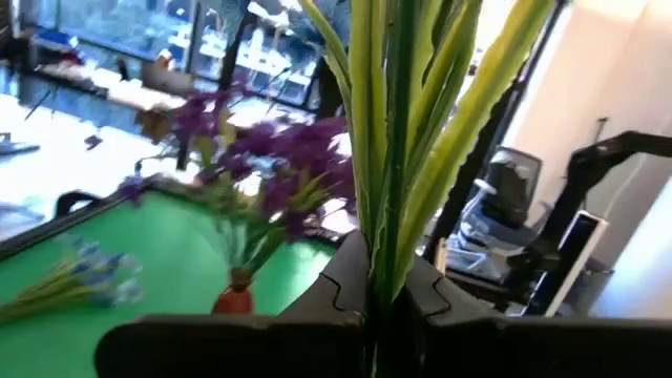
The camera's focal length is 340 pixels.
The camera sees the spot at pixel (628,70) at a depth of 273 centimeters.
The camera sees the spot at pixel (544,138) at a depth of 310 centimeters.
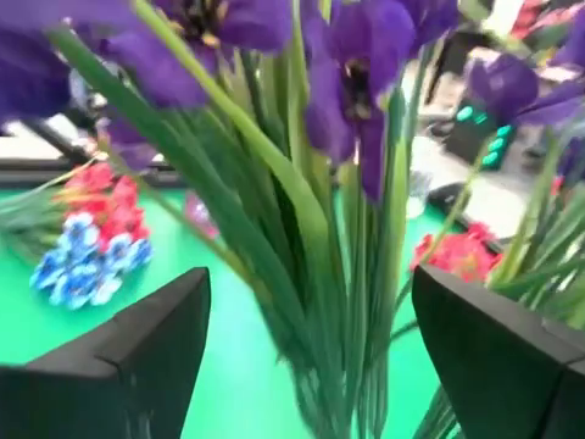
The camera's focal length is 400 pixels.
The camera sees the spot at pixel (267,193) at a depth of 8 centimeters.
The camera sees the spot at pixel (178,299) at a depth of 8 centimeters.
